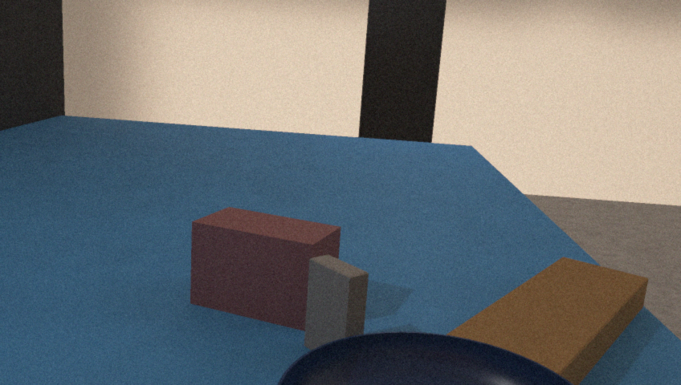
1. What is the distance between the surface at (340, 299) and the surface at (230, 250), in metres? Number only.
0.088
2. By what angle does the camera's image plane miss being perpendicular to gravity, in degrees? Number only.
77
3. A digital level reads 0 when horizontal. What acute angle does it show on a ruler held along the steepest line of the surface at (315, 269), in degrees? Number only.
90
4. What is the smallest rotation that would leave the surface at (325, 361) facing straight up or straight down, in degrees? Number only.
74
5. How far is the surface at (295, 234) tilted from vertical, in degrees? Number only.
90
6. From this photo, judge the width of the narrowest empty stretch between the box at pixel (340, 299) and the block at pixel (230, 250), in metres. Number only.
0.014
